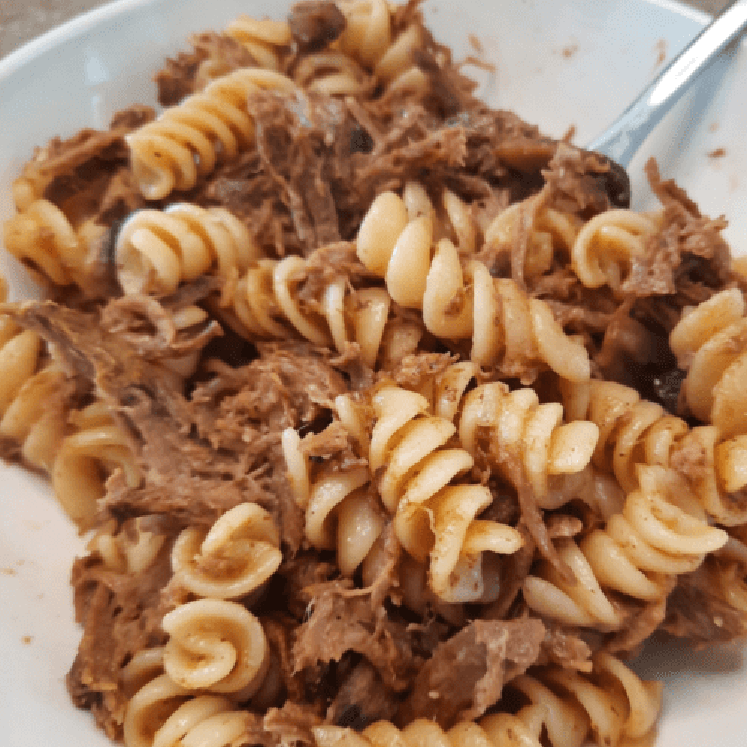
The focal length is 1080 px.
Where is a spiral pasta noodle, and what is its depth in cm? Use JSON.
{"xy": [463, 295], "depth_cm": 17.0}
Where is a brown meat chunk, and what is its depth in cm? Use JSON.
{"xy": [472, 670], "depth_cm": 15.3}
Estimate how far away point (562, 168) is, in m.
0.187
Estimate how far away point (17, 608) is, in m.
0.166
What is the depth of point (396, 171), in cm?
19.2
